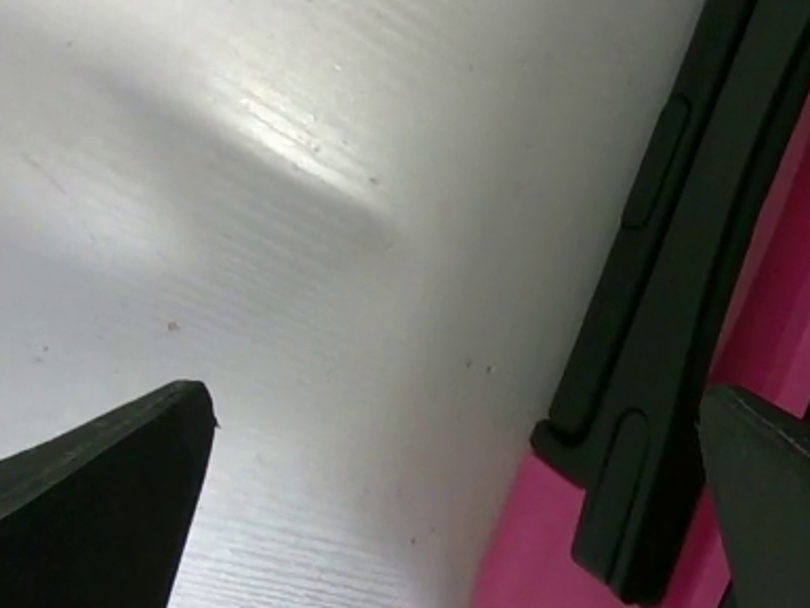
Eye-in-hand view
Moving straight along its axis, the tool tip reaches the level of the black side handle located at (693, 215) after 6.6 cm.
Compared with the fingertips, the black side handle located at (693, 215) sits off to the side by 5.7 cm right.
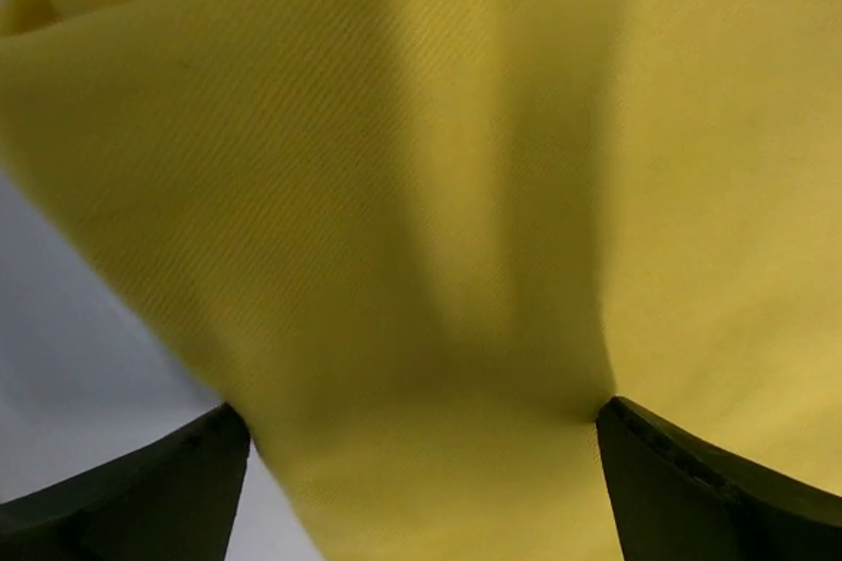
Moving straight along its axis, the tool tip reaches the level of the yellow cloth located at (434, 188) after 1.3 cm.
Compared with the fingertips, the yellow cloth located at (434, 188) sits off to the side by 0.4 cm right.
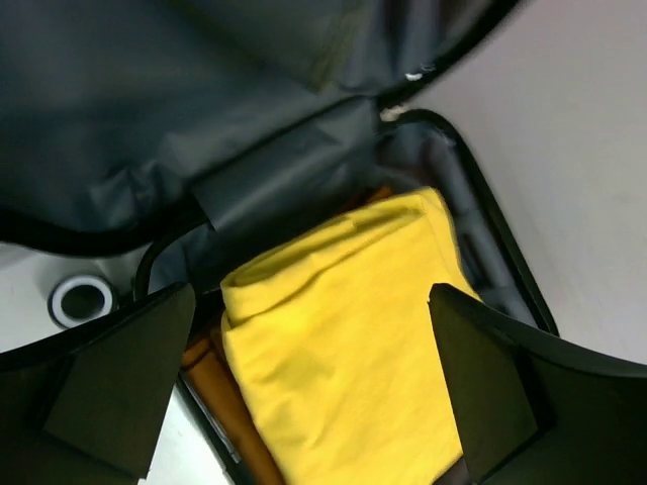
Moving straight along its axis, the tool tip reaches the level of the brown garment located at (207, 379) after 3.7 cm.
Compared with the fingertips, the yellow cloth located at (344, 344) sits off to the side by 2.3 cm right.
